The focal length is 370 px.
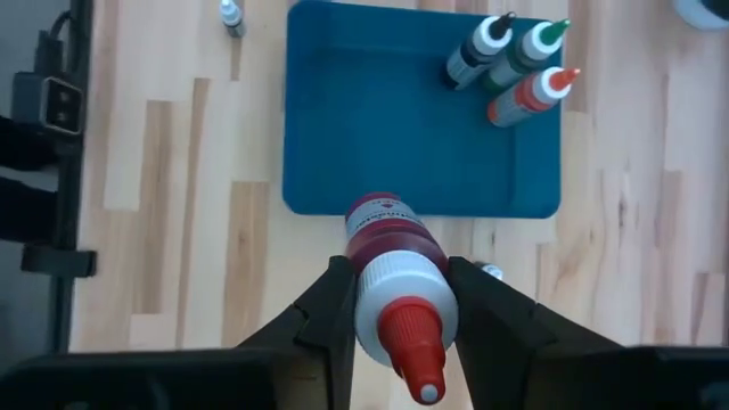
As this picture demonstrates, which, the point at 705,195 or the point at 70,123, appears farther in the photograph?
the point at 705,195

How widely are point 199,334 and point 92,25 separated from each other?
324 mm

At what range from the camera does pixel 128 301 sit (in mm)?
364

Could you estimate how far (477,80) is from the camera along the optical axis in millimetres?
404

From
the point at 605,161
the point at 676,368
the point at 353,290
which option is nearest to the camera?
the point at 676,368

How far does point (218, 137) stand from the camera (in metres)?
0.373

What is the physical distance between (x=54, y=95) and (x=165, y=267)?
17.9 centimetres

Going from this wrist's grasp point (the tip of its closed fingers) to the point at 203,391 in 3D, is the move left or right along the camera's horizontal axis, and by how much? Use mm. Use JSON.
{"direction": "left", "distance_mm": 26}

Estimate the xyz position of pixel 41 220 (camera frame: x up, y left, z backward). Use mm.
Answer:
(-13, 315, -356)

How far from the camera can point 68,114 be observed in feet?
1.100

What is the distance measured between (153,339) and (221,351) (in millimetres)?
403

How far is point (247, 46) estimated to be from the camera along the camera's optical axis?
1.238ft

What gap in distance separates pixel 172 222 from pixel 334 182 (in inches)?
6.57

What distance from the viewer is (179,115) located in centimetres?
36.9

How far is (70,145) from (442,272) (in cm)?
40.5

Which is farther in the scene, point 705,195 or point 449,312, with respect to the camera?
point 705,195

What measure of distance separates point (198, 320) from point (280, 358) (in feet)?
1.254

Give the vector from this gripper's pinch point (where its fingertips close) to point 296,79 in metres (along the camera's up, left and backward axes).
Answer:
(0.137, 0.074, -0.233)

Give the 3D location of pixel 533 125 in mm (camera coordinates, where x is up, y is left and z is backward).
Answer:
(83, -172, -376)

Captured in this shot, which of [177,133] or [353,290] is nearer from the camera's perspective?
[353,290]

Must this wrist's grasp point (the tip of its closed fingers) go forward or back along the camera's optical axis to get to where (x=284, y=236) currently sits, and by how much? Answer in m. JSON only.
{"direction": "forward", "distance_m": 0.270}

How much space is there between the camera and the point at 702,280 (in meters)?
0.432

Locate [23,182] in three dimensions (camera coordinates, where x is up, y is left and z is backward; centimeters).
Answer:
(2.3, 33.1, -35.4)

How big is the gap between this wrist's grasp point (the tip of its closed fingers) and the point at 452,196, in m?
0.304

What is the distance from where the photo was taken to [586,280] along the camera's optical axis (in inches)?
16.39

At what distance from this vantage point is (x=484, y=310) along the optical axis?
0.246 feet

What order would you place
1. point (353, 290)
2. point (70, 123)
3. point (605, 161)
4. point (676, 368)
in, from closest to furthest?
1. point (676, 368)
2. point (353, 290)
3. point (70, 123)
4. point (605, 161)
